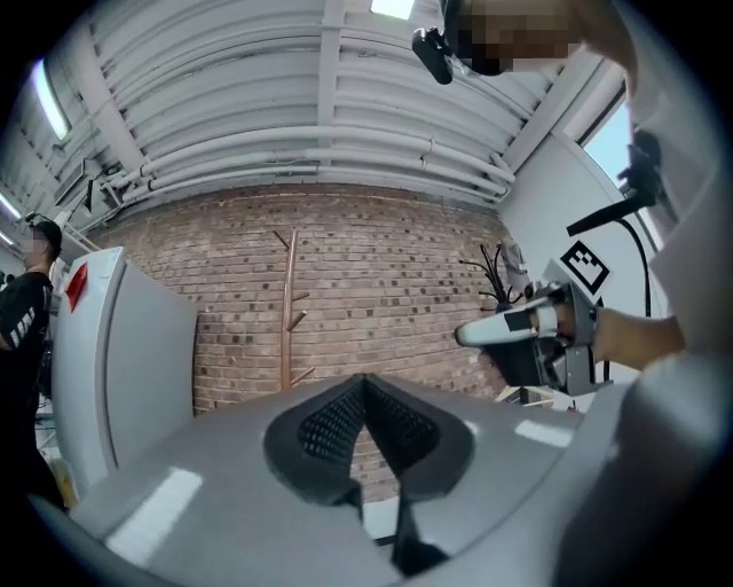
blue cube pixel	No blue cube visible.
